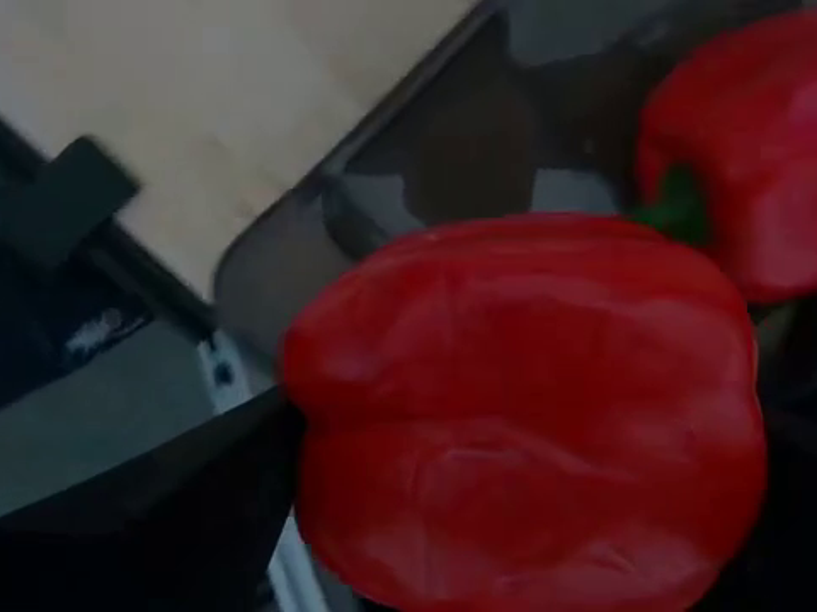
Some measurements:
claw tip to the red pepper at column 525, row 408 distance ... 3.2 cm
